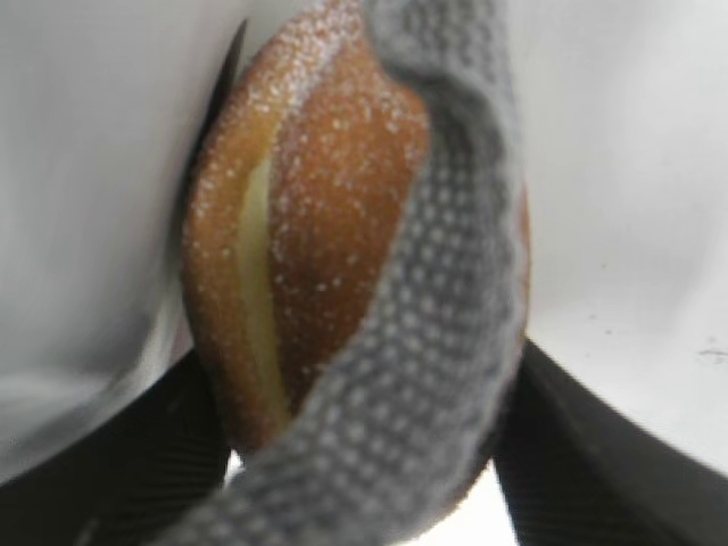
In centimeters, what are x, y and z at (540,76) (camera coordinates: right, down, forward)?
(4.2, -4.3, 13.6)

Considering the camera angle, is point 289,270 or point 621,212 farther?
point 621,212

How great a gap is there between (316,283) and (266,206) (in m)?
0.016

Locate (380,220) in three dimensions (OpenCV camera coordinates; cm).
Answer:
(0.2, -0.5, 9.0)

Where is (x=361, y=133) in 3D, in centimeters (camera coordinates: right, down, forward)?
(-0.1, -2.0, 9.2)

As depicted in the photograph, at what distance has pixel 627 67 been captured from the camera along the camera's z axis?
13.4 centimetres

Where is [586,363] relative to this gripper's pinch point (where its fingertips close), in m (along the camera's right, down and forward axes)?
(0.057, 0.003, 0.022)

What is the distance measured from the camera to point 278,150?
95 mm

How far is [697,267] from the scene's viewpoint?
0.137 meters

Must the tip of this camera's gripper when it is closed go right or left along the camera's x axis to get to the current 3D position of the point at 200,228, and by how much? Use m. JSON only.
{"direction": "left", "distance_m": 0.028}

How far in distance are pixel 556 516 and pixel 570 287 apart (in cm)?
6.9

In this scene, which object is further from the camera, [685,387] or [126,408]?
[685,387]

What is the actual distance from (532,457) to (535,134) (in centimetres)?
7.8

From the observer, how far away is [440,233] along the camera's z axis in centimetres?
8.4

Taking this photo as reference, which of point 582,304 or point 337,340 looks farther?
point 582,304

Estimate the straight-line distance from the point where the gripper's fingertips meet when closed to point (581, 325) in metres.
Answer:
0.060

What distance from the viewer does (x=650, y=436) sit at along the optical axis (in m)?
0.079

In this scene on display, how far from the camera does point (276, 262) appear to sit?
0.093 metres

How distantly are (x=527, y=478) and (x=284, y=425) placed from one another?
0.042 meters

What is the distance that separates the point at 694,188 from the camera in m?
0.135

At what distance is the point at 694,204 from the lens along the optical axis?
13.6 cm

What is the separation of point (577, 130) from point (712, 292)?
5.2 cm

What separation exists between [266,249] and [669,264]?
0.101m

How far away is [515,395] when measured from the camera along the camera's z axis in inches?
3.89
